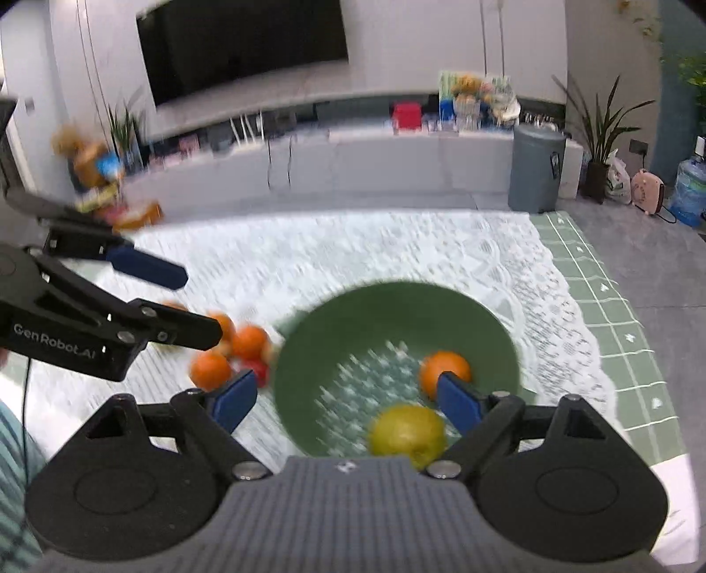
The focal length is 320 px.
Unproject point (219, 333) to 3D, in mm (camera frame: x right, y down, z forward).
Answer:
(-68, 19, 165)

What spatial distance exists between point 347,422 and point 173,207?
6.753ft

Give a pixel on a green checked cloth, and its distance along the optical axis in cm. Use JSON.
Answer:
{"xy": [617, 308], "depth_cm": 34.2}

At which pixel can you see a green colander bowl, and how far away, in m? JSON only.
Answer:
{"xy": [396, 288], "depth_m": 0.317}

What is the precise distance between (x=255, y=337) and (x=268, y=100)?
5.723 feet

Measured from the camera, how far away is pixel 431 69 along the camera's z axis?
1.386 metres

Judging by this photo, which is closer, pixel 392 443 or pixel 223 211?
pixel 392 443

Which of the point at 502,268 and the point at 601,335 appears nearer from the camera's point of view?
the point at 601,335

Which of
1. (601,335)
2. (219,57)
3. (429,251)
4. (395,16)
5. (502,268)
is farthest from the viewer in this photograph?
(219,57)

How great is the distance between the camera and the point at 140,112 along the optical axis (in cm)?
165.6

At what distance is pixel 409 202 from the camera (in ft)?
5.140

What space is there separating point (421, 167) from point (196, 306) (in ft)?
4.500

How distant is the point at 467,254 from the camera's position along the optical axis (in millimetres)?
473

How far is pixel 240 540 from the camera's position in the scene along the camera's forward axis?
37 millimetres

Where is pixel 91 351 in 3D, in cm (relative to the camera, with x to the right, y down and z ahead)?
(-8.8, 1.9, 8.7)

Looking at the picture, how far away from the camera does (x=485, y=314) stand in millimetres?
269

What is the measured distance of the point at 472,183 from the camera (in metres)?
1.515

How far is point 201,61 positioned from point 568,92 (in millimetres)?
2056

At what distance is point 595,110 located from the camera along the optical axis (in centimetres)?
122.7

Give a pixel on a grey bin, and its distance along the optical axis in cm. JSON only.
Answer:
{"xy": [536, 169], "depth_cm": 119.4}

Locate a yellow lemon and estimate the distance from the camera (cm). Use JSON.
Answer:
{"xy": [407, 429], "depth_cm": 21.6}

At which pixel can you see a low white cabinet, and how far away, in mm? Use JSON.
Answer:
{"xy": [353, 158], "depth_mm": 1541}

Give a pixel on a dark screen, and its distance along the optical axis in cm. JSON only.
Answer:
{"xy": [246, 45], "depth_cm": 131.3}
